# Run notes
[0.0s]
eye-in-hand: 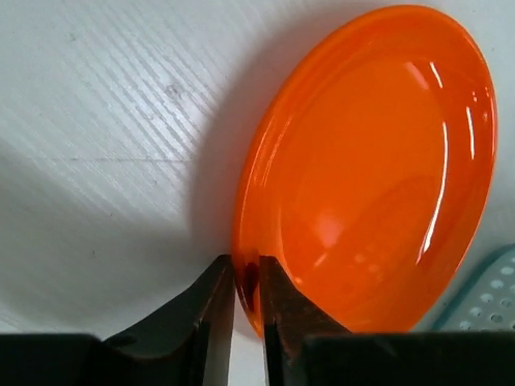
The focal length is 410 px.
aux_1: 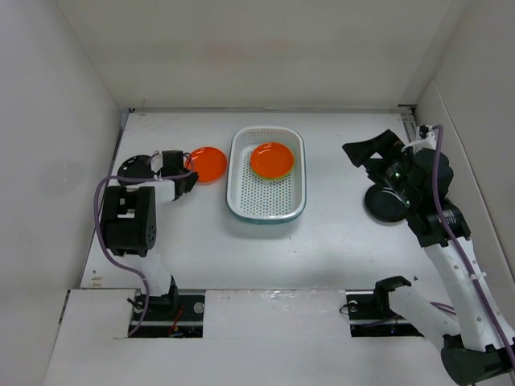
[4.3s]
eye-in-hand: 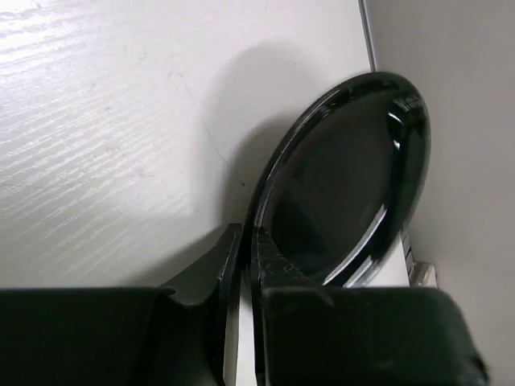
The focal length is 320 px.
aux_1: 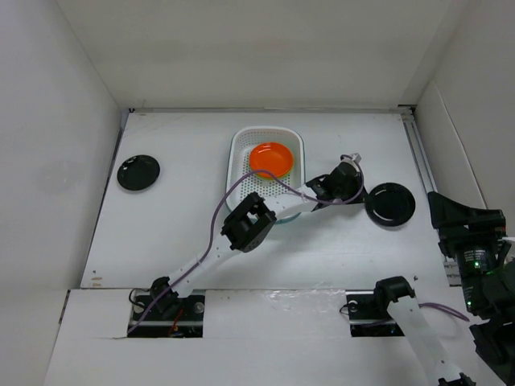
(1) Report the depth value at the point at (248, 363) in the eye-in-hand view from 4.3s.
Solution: about 0.161m
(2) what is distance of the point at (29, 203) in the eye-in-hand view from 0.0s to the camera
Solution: about 0.109m
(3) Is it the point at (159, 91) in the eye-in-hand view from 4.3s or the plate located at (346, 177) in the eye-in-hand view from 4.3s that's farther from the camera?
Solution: the plate located at (346, 177) in the eye-in-hand view from 4.3s
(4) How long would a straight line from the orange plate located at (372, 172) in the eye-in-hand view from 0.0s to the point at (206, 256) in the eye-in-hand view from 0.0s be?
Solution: about 0.080m
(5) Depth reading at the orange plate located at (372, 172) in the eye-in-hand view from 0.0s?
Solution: about 0.174m
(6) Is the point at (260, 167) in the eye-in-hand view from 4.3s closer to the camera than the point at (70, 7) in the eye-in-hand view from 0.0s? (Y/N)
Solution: N
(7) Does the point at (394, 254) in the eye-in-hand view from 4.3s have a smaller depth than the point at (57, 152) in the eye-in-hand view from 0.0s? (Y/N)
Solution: N
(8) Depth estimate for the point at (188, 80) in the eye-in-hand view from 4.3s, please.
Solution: about 0.124m
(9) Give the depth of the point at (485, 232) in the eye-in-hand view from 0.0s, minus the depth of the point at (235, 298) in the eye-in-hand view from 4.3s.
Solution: 0.156m
